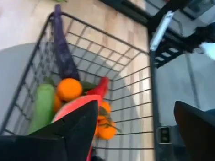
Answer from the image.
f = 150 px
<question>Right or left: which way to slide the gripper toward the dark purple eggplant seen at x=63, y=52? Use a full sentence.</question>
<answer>The dark purple eggplant seen at x=63, y=52 lies to the gripper's left.</answer>
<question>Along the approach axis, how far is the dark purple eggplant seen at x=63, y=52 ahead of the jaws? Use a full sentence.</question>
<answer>Only counting the approach direction, the dark purple eggplant seen at x=63, y=52 is forward of the fingertip plane by 183 mm.</answer>
